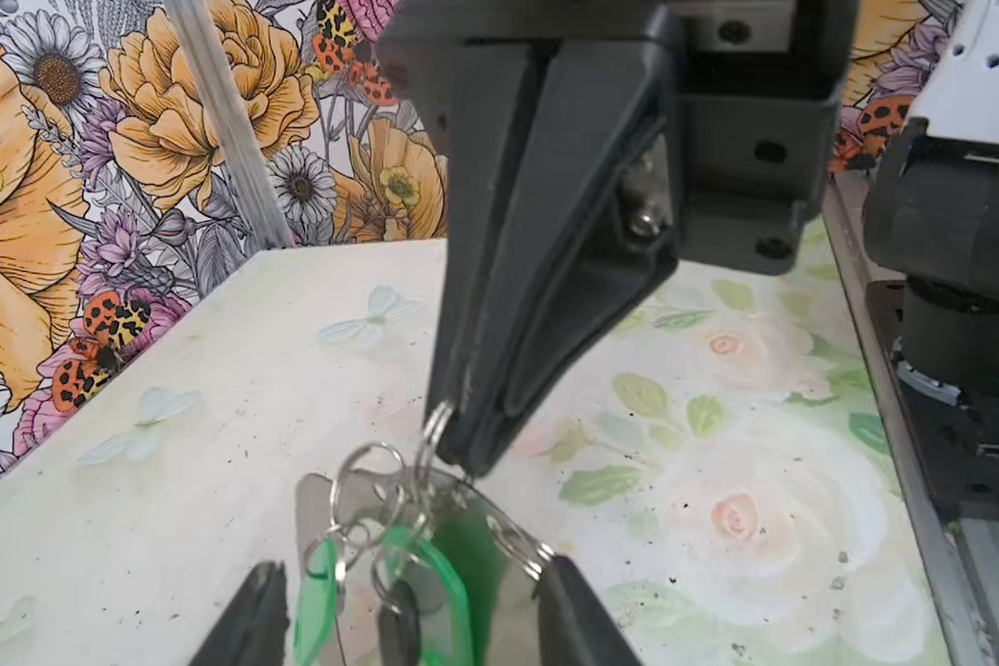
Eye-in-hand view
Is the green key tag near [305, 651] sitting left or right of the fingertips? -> I'd say left.
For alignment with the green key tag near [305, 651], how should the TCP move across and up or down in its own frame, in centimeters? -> It's 2 cm left and 5 cm down.
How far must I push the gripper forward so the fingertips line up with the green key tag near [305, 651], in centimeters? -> About 2 cm along the axis.
